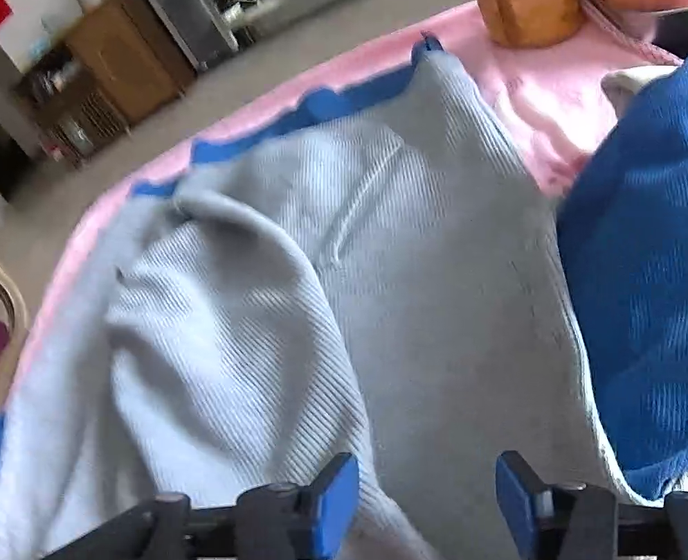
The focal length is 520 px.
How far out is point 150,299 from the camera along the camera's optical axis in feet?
1.101

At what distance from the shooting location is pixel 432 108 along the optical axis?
355mm

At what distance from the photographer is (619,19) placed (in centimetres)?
33.9

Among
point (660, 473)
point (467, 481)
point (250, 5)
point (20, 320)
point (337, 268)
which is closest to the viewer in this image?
point (660, 473)

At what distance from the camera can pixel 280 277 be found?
304 mm

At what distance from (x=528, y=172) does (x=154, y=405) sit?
0.249 metres

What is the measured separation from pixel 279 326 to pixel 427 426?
10.9 cm

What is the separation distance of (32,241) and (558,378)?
254.5 cm

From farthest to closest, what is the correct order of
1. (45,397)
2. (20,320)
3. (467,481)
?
1. (20,320)
2. (45,397)
3. (467,481)

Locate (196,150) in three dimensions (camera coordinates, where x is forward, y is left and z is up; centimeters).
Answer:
(50.7, 15.2, 13.3)

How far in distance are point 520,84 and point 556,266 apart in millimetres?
224

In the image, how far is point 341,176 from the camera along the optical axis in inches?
14.56

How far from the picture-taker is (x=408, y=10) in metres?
1.681

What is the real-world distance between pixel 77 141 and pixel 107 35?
61.3 centimetres

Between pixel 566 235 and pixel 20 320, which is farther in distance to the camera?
pixel 20 320

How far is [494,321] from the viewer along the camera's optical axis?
0.218m

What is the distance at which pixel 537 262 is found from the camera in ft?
0.687

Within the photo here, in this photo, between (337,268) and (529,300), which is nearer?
(529,300)

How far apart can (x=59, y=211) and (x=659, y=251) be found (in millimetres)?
2500

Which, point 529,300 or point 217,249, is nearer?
point 529,300

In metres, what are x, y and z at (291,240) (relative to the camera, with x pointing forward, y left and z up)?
(0.316, 0.032, 0.024)

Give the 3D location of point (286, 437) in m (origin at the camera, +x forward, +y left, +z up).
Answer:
(0.241, 0.029, -0.074)

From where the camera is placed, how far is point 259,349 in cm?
28.6
